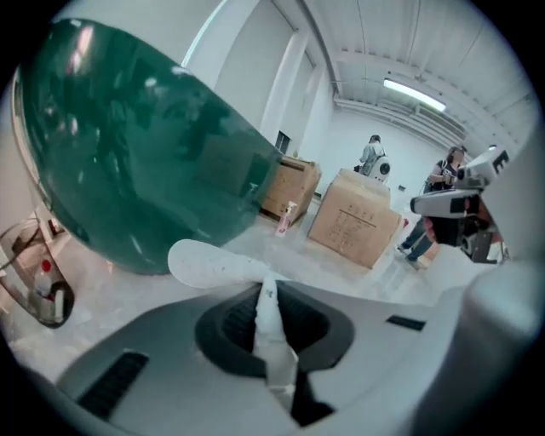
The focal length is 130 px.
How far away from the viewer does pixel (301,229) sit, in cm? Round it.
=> 107 centimeters
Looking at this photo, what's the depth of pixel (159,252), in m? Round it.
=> 0.31 meters
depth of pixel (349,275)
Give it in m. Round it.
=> 0.67 meters
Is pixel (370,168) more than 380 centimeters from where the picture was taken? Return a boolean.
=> False
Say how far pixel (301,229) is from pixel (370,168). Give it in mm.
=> 1560 millimeters
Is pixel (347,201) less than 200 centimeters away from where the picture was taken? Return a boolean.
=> True
